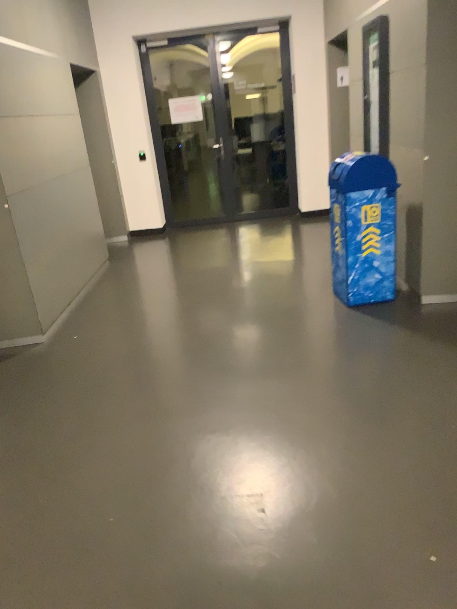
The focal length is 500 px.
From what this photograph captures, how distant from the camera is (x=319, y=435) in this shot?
7.61ft

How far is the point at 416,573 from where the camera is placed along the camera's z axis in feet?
5.27

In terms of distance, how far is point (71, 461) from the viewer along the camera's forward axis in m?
2.37

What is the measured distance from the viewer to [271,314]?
3.73m

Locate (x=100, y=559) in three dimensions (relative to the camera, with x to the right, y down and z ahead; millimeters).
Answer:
(-459, 942, 1815)

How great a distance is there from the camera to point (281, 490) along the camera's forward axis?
2.02 metres

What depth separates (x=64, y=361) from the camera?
341 cm

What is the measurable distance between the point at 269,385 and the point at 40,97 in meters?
3.01

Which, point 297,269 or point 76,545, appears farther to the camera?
point 297,269

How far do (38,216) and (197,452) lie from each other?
2.38 m

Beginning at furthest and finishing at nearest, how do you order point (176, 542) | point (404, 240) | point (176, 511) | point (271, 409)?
point (404, 240) > point (271, 409) > point (176, 511) > point (176, 542)

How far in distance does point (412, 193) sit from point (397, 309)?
813 millimetres

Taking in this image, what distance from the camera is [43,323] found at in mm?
3730

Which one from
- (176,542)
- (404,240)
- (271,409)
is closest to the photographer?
(176,542)

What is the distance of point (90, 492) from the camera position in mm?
2150

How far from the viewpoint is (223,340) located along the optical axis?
11.2ft

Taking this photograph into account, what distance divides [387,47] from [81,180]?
9.68ft

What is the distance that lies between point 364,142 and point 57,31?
3.03 metres

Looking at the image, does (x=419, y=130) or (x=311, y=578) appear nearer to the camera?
(x=311, y=578)

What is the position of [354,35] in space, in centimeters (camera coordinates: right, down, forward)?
(120, -247, 473)

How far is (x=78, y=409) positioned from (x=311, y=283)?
2232 mm

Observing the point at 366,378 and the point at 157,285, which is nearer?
the point at 366,378

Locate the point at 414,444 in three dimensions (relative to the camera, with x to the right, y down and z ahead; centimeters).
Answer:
(80, 63, 217)
